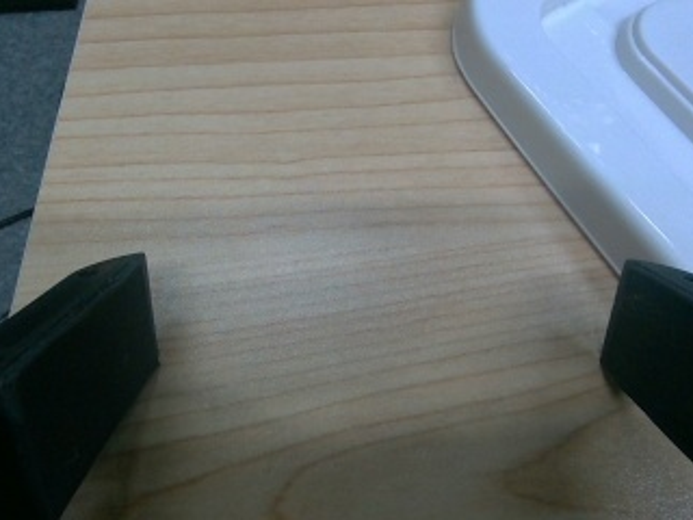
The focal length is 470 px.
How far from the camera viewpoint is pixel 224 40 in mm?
138

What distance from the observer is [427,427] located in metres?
0.094

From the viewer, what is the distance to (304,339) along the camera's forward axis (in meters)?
0.102

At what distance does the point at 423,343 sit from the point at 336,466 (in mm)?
31

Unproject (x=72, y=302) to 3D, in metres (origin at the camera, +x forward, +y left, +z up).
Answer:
(0.068, 0.041, -0.006)

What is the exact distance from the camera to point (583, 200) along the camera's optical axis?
0.363ft

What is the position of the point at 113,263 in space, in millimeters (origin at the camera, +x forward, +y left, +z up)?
(80, 40, -1)

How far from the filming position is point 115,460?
90 millimetres

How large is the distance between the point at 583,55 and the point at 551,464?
0.107 metres

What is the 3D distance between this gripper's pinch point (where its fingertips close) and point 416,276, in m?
0.011

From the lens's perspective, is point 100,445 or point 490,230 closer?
point 100,445

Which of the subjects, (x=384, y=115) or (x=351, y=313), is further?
(x=384, y=115)

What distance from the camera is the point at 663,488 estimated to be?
3.56 inches

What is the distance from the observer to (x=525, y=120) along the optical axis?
11.8 centimetres

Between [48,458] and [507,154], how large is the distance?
0.116m

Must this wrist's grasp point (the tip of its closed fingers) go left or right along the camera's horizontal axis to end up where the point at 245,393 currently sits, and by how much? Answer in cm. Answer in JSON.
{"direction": "left", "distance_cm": 2.8}

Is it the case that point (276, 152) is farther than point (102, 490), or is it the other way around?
point (276, 152)

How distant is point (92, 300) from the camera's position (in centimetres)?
7.0

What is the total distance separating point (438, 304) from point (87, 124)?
0.339ft

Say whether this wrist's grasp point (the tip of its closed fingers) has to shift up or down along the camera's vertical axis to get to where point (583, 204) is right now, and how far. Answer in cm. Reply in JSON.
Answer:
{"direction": "up", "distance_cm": 2.1}

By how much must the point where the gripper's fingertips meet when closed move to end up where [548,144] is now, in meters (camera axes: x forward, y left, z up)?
(0.001, -0.042, 0.036)

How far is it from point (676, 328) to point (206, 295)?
3.46 inches

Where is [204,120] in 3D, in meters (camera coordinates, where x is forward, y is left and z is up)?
(0.126, 0.038, 0.038)

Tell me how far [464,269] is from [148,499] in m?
0.081

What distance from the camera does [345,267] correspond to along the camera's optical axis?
0.357 feet

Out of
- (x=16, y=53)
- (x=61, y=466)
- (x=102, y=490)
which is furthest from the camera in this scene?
(x=16, y=53)

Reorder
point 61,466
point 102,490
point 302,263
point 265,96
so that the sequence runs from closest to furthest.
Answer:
point 61,466
point 102,490
point 302,263
point 265,96
